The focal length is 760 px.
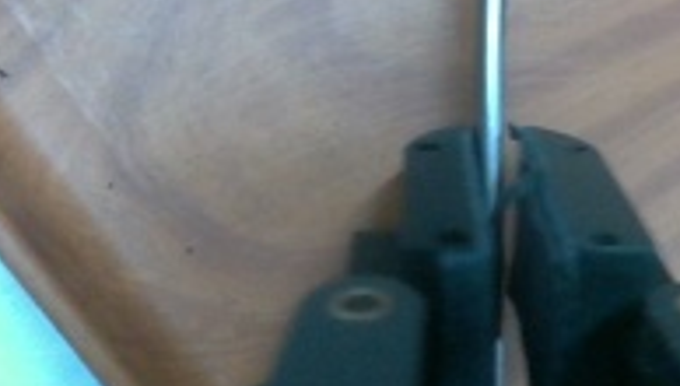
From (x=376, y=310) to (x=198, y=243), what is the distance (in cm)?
3.4

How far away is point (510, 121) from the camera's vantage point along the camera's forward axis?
0.343 ft

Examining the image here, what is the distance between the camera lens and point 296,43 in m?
0.10

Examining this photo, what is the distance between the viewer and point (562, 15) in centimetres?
10.7

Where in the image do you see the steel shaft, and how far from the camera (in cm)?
(499, 57), 10.4 cm

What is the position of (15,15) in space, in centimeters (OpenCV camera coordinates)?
(-3.8, -2.1, 9.8)

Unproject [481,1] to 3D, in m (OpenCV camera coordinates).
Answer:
(0.020, -0.026, 0.105)

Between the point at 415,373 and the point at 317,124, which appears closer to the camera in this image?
the point at 415,373

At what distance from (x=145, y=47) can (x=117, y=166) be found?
0.050 feet

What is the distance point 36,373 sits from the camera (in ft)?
0.34

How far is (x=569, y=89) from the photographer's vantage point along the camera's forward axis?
107 millimetres

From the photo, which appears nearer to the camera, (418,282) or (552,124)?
(418,282)

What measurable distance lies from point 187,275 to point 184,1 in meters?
0.03

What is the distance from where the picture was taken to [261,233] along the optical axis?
0.333 ft

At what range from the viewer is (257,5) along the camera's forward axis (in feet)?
0.33

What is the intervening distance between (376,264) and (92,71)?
43 mm

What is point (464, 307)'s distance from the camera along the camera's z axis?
0.246 feet
